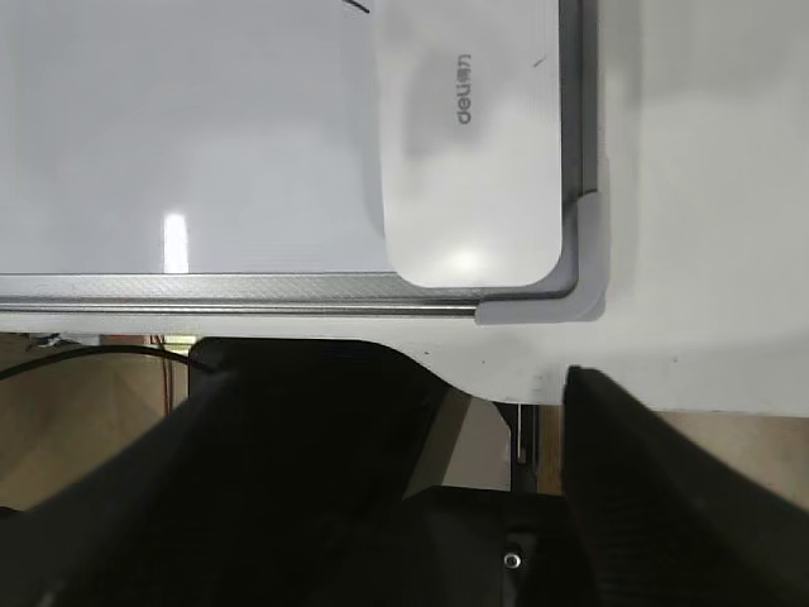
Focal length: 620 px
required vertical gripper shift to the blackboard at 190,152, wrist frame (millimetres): up by 13
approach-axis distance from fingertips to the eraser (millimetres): 108
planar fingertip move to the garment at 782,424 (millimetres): Not in the image.
